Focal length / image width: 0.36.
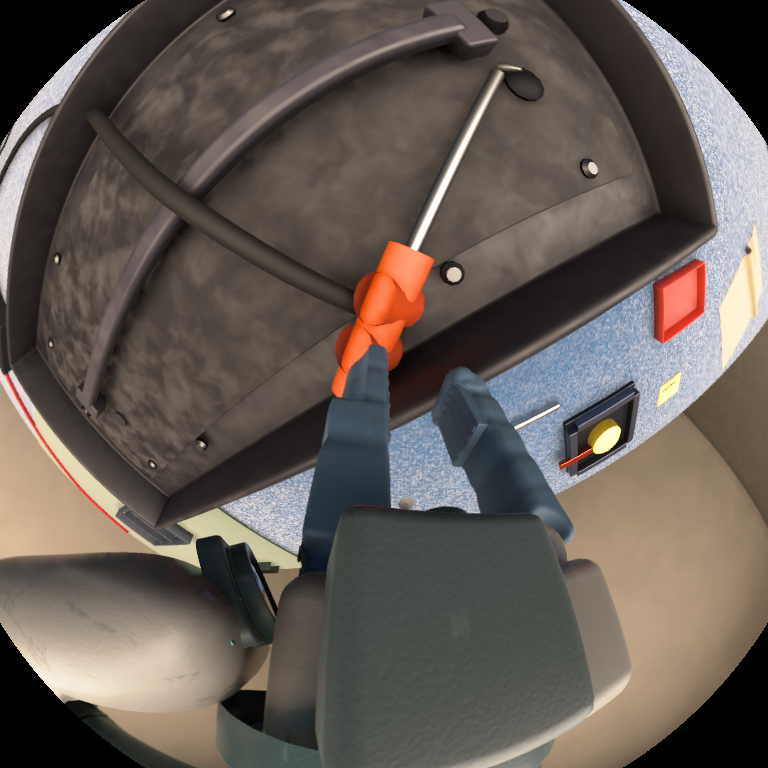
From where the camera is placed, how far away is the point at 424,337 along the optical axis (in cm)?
24.2

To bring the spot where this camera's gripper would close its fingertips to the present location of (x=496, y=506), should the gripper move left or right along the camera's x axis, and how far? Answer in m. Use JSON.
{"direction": "right", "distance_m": 0.044}

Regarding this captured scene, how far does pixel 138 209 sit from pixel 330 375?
27.0cm

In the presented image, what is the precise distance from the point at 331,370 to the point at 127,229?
0.273 meters

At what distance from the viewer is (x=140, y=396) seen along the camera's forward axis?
0.866ft

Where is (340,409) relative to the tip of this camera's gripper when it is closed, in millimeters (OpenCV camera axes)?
(-13, 14, -63)

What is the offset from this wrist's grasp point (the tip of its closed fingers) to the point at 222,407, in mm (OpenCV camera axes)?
(-182, 33, 121)

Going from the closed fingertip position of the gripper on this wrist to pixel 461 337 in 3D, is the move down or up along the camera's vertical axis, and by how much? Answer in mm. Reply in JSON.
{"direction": "up", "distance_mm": 32}

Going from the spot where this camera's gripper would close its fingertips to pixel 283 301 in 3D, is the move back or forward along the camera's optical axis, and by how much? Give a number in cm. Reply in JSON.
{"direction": "forward", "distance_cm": 6.1}

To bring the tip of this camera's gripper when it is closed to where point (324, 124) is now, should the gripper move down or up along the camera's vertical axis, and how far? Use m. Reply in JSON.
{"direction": "up", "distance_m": 0.186}

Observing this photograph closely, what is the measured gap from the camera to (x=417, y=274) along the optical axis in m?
0.166

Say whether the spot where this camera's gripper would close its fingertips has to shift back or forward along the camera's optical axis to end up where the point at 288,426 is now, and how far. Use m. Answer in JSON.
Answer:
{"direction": "forward", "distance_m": 0.137}

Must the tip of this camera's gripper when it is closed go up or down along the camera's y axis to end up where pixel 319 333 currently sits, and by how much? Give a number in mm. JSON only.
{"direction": "up", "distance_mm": 37}

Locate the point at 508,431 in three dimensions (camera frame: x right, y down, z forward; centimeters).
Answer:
(5.2, 2.0, 10.5)

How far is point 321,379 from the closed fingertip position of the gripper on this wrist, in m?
0.129

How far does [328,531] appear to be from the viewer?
2.04 inches

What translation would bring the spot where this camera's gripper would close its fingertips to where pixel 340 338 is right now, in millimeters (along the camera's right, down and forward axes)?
(-31, -28, 51)

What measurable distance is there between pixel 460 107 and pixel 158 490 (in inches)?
28.95

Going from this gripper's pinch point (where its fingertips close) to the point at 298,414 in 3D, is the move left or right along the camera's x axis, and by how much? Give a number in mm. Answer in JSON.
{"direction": "left", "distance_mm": 93}

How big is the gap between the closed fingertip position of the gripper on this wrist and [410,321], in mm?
61
